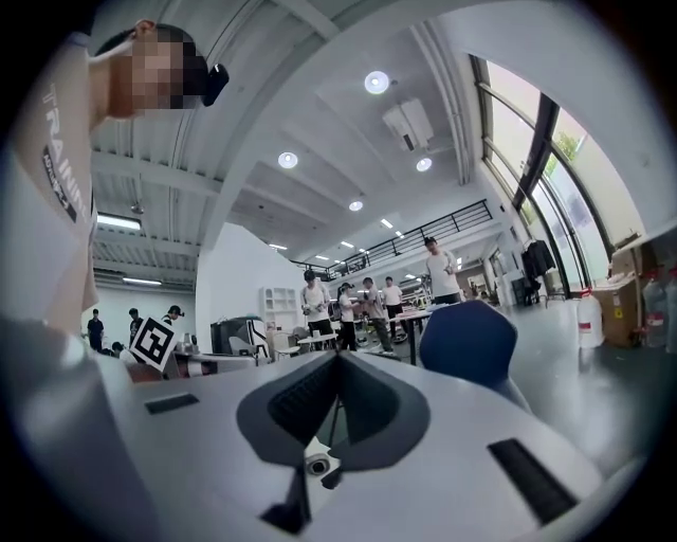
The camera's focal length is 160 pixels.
[request] How much greater is the camera distance to the spot at <285, 221> than to the spot at <462, 363>? Tell me briefly.
[reply] By about 7.03 m.
[request] How much greater is the camera distance to the spot at <392, 223> than to the spot at <224, 302>? Tell me briefly.
[reply] By about 4.56 m.
[request] How much greater is the camera distance to the spot at <347, 165> than to the spot at <442, 274>? Tell me briefly.
[reply] By about 3.13 m.
[request] Camera distance of the spot at <239, 187>? Tell me briefly.
[reply] I'd say 1.49 m.
[request] Let me check the distance from the spot at <224, 302> to the spot at <285, 221>. Tell me briefly.
[reply] I'd say 5.61 m.
